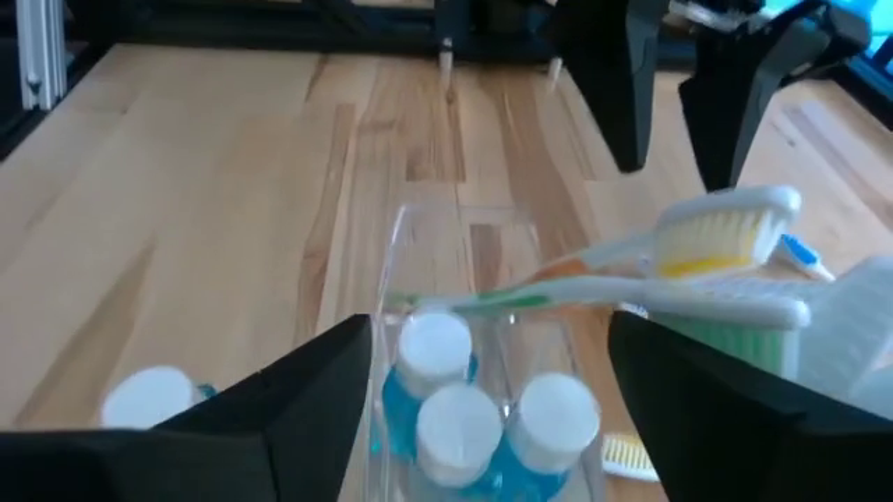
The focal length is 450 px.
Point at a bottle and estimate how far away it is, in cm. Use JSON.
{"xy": [433, 363], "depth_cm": 12.9}
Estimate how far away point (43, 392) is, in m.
0.207
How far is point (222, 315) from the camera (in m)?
0.241
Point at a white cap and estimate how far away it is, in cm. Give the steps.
Pixel: (461, 424)
Opposite edges: (416, 435), (500, 435)
Size in pixels = 500 - 416 = 84 px
Actual size ≈ 2.2 cm
Distance = focal length × actual size / size in pixels = 450 × 2.2 / 84 = 11.8 cm
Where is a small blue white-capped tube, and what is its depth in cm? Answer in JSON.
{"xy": [796, 253], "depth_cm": 29.4}
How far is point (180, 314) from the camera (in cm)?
23.9
